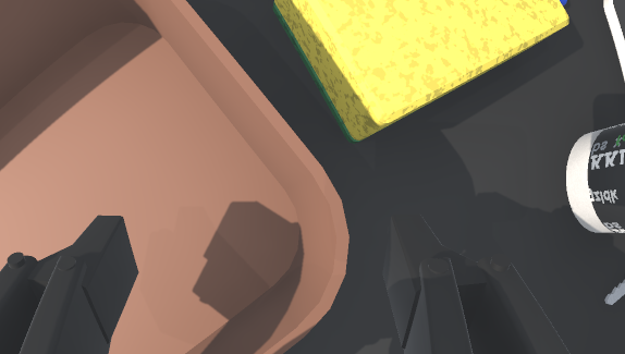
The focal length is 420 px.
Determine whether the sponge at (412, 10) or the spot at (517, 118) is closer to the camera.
the sponge at (412, 10)
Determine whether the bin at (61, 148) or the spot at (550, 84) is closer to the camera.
the bin at (61, 148)
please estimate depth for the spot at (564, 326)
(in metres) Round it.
0.17 metres
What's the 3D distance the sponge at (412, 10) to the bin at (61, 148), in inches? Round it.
5 inches
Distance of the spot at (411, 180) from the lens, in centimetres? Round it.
16 centimetres
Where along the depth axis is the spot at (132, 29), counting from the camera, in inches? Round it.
6 inches
